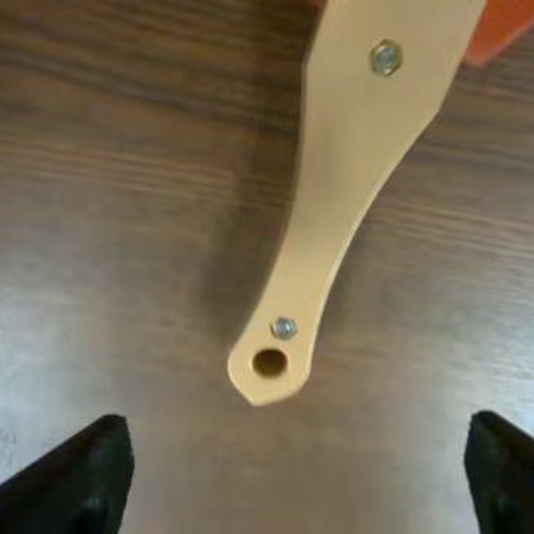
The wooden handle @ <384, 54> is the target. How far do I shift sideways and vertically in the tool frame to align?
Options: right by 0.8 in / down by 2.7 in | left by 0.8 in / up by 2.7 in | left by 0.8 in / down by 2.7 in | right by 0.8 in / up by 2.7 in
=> right by 0.8 in / up by 2.7 in
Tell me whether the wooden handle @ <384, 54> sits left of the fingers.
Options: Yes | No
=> No
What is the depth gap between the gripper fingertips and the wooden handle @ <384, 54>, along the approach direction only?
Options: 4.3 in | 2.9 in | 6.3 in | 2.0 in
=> 2.0 in
